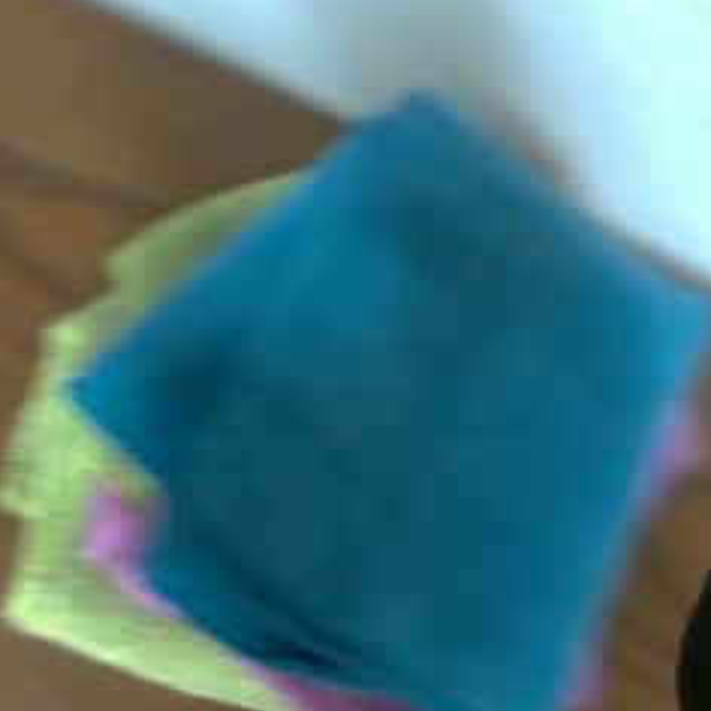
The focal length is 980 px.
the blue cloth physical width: 5.2 in
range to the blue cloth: 10.1 in
